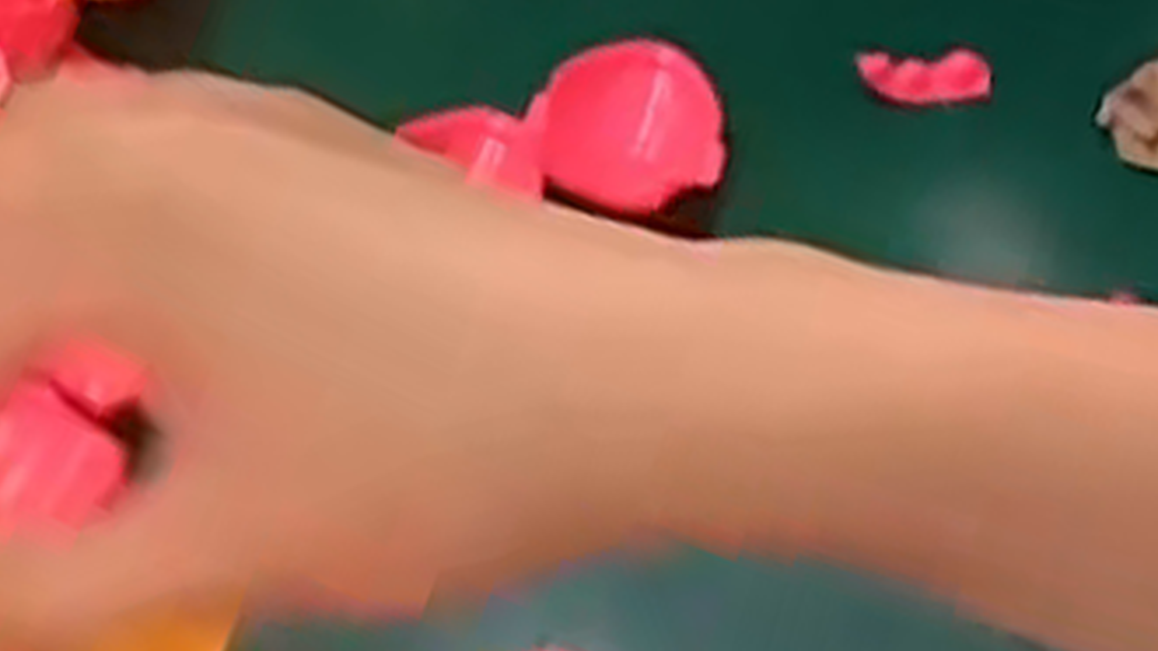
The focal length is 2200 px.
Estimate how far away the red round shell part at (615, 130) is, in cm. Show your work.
Endpoints: (525, 120), (725, 120)
True size ≈ 4.0 cm
Apparent size = 725 - 525 = 200 px
Depth = focal length × true size / apparent size = 2200 × 4.0 / 200 = 44.0 cm
